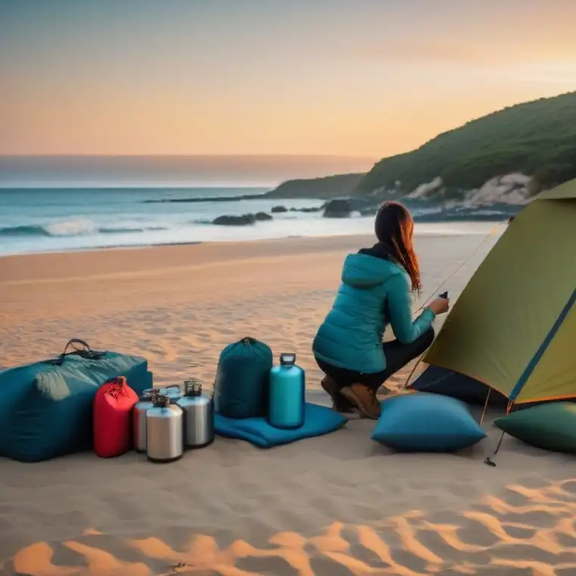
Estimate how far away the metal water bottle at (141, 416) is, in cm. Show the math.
Edges: (147, 389), (138, 451)
Real size ≈ 38.1 cm
Apparent size = √((147 − 138)² + (451 − 389)²) = 63 px
Focal length ≈ 700 px
Distance from the camera = focal length × real size / apparent size = 700 × 38.1 / 63 = 423.3 cm
